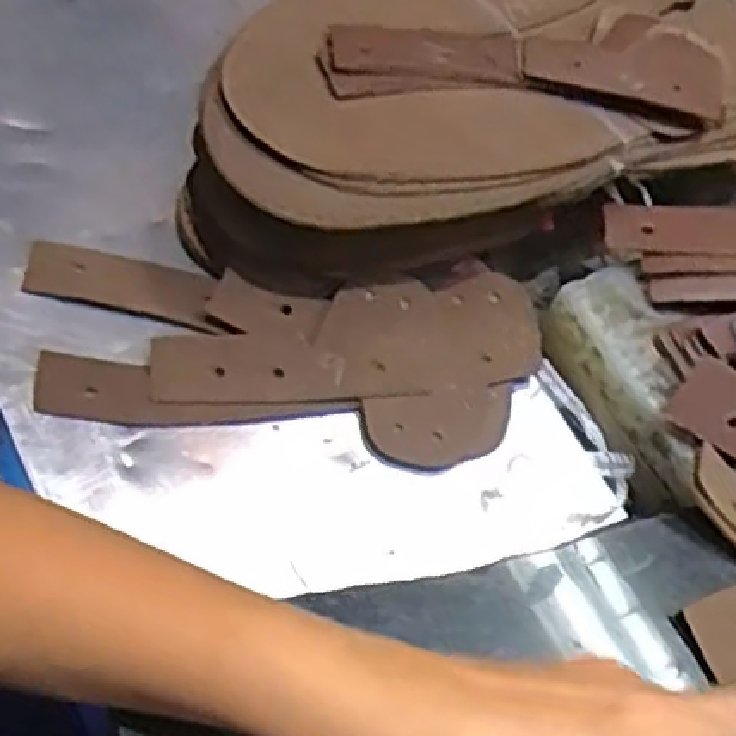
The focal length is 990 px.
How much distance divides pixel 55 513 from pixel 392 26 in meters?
0.302

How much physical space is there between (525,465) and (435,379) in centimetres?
5.9

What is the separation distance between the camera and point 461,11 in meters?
0.523

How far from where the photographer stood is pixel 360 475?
1.483 feet

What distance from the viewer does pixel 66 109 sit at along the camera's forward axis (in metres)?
0.556

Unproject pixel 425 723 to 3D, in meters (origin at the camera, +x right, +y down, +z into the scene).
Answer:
(0.016, 0.095, 0.259)

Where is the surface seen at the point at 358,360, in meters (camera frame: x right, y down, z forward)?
(-0.005, -0.003, 0.471)

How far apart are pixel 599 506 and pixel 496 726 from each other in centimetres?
21.1

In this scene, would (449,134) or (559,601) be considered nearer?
(559,601)

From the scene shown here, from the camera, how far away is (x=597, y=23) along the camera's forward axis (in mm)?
545

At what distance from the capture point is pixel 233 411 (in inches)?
18.03

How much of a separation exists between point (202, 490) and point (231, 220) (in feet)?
0.458

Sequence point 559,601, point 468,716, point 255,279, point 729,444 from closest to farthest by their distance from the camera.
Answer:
point 468,716 → point 559,601 → point 729,444 → point 255,279

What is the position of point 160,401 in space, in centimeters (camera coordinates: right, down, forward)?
(-9.6, 1.6, 45.0)

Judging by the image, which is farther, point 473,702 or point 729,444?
point 729,444

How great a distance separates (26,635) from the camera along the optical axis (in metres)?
0.292

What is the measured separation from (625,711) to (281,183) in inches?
10.65

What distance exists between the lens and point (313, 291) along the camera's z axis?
48.2 cm

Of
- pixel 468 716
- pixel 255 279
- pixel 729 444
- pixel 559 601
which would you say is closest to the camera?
pixel 468 716

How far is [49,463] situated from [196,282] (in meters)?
0.120

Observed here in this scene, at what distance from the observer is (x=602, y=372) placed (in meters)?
0.481

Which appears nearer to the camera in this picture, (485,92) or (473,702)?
(473,702)

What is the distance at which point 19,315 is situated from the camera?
0.456 meters
